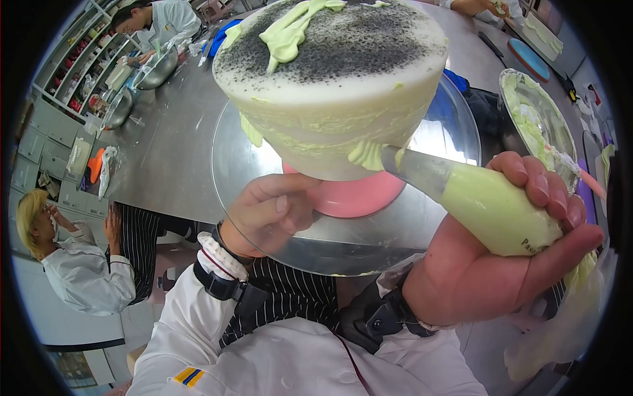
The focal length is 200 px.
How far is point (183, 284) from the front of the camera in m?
0.230

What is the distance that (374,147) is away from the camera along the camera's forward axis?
10.8 centimetres

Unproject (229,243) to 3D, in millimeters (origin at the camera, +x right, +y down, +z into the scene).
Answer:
(-105, 49, 228)

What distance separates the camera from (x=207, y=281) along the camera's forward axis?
0.750ft

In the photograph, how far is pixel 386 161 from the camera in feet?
0.369

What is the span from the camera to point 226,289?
23.2 cm

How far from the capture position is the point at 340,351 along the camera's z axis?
23.3cm

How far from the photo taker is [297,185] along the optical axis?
0.185 meters

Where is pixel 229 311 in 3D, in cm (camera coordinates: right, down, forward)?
(-13.0, 16.5, 25.6)

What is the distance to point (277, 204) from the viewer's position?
0.179 metres

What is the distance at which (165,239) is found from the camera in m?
1.258

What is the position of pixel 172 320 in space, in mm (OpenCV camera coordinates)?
(-211, 172, 205)
